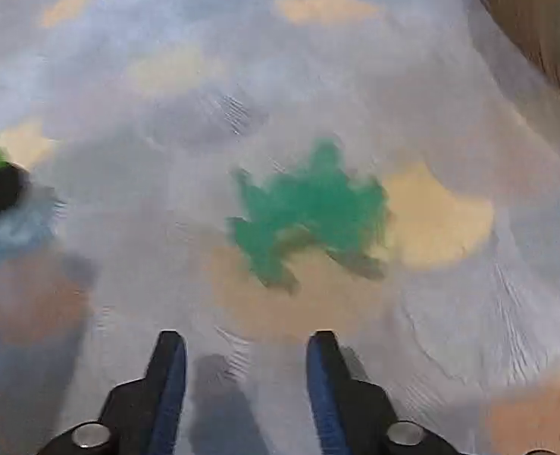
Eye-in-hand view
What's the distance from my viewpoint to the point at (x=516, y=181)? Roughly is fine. About 16 centimeters
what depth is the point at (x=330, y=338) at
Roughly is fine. About 11 centimeters
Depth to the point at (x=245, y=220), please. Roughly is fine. About 17 centimeters
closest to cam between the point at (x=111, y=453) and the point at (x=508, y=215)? The point at (x=111, y=453)
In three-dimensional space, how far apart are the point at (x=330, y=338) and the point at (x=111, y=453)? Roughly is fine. About 6 centimeters
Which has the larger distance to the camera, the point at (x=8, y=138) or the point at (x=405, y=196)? The point at (x=8, y=138)
